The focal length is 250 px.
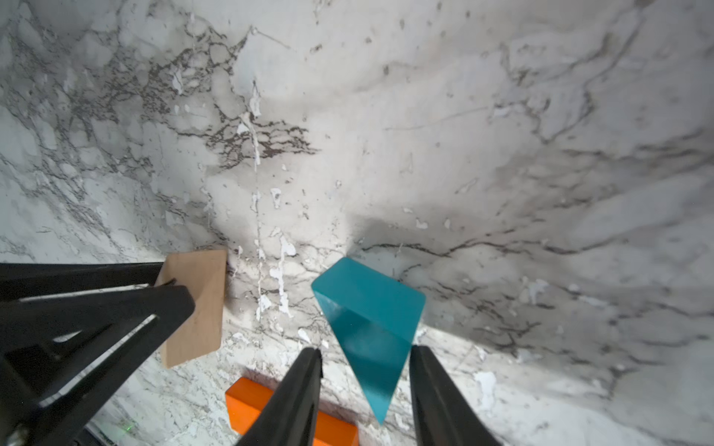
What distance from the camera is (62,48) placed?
0.536 feet

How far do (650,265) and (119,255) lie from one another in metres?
0.31

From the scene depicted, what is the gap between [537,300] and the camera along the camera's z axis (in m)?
0.09

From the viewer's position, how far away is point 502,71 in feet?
0.26

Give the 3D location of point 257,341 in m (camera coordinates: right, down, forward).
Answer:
(-0.063, 0.070, 0.156)

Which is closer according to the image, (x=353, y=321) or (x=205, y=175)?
(x=353, y=321)

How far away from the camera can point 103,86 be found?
15.7 cm

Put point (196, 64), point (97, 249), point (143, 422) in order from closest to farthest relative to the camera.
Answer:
point (196, 64), point (97, 249), point (143, 422)

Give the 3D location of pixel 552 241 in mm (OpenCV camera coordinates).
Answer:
(65, 6, 83)

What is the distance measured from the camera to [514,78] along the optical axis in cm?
7.7

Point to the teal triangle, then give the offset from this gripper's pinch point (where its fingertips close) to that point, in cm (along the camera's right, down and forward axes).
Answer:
(366, 321), offset (0.2, -1.9, -1.0)

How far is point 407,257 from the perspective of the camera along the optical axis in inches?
4.12

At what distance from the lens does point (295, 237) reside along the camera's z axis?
0.13m

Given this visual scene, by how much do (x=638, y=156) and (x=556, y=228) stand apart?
0.087 feet

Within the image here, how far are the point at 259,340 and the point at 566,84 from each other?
182 mm

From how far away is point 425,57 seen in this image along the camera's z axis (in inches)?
3.36

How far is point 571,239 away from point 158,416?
1.173 feet

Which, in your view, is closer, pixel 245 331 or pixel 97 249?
pixel 245 331
